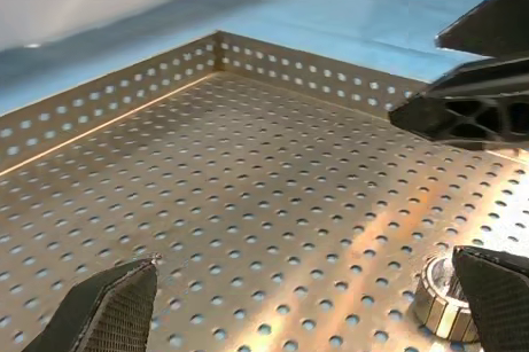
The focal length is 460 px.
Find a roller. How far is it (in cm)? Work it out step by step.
Pixel: (443, 298)
Endpoints: (426, 259), (451, 342)
Apparent span = sqrt((451 - 426)**2 + (342 - 259)**2) = 87 px
True span ~ 3.9 cm
Distance = focal length * true span / apparent span = 460 * 3.9 / 87 = 20.6 cm
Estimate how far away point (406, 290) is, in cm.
23.4
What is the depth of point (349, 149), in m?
0.338
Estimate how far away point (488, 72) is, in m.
0.133
